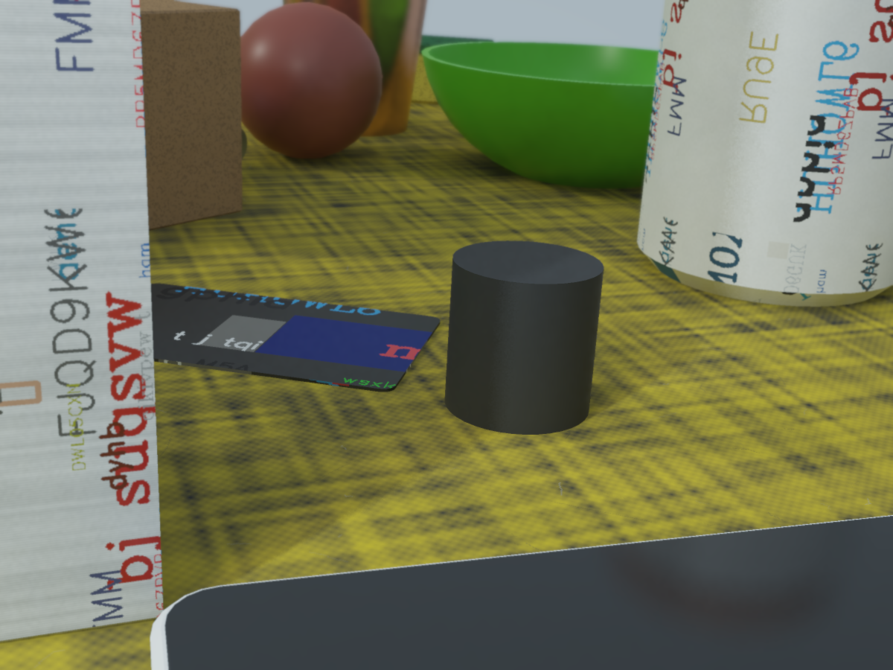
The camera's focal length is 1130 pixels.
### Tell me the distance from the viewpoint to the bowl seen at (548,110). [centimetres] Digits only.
43.4

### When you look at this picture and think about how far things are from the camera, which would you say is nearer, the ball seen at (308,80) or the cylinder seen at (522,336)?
cylinder

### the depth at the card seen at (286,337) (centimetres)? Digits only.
29.0

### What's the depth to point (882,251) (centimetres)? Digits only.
33.5

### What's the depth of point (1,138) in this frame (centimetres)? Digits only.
14.2

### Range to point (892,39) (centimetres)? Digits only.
30.9

